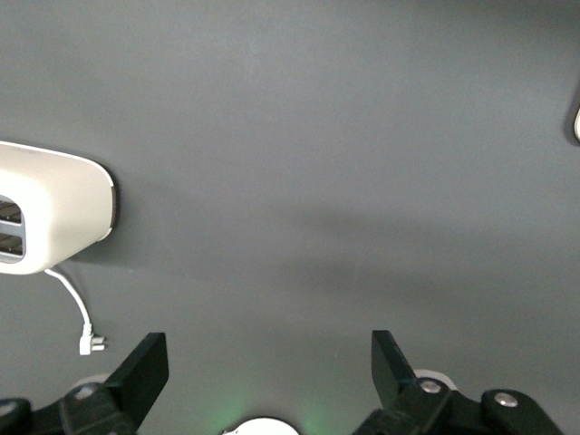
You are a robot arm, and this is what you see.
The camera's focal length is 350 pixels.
Q1. distance camera the surface at column 24, row 217
Answer in cm. A rough figure will do. Say it as you would aloud.
A1. Forty-one centimetres

Q2. Tell me how far into the scene the surface at column 71, row 45 sits, measured from the camera. Answer in cm. A rough figure will do. Say it as you would aloud.
A2. Fifty centimetres

Q3. What is the depth value of the surface at column 536, row 314 in cm? A rough figure will do. Say it as you would aloud.
A3. Fifty-nine centimetres

Q4. Distance from the surface at column 24, row 217 to the surface at column 71, row 45 in cm? A rough figure will do. Say it as you would aloud.
A4. Twenty-six centimetres

Q5. I want to know how far the surface at column 494, row 275 is from the camera. Answer in cm. A rough figure will do. Say it as you would aloud.
A5. Fifty-seven centimetres

Q6. How far away from the viewer does the surface at column 24, row 134 sit in cm? A rough figure will do. Say it as you would aloud.
A6. Fifty-four centimetres

Q7. How far does the surface at column 55, row 292 lie from the point of view of this shot in cm? A rough figure will do. Say it as you would aloud.
A7. Sixty-two centimetres

Q8. Estimate the real-world distance between the surface at column 24, row 134 and the surface at column 494, row 275. Answer in cm. A rough figure will do. Say it as you would aloud.
A8. Seventy-eight centimetres

